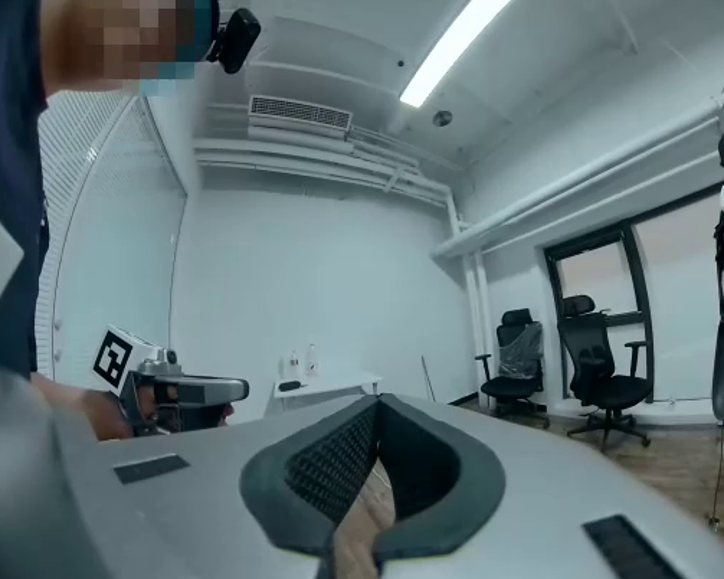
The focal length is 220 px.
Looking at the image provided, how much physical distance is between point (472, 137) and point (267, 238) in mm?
2870

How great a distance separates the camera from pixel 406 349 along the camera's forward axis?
2.459 m

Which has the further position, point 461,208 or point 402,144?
point 461,208

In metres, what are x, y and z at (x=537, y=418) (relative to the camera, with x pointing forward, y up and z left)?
(1.691, -1.396, -1.838)

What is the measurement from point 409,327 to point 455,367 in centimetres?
93.5

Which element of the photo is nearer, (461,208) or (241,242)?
(241,242)

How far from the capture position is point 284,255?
217.3 centimetres

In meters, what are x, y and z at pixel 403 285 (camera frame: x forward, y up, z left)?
(2.620, 0.044, -0.510)

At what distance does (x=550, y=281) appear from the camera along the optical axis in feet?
6.547

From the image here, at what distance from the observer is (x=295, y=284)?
2158 mm

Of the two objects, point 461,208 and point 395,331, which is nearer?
point 395,331

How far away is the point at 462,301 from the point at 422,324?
83.9cm

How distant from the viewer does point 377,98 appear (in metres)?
1.895

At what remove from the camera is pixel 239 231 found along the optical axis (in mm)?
2051

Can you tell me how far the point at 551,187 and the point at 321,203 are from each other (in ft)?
7.677

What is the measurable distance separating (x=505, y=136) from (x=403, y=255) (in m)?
2.012

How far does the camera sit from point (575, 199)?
4.346ft

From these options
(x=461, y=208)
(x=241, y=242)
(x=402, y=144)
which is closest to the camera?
(x=241, y=242)

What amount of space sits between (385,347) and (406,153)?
7.960ft

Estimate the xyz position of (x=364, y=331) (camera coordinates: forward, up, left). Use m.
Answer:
(2.314, -0.458, -0.028)

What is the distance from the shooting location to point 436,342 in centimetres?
264.2

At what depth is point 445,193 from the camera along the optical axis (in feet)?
8.464

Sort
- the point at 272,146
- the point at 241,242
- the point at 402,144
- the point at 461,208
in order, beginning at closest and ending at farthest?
the point at 272,146
the point at 241,242
the point at 402,144
the point at 461,208
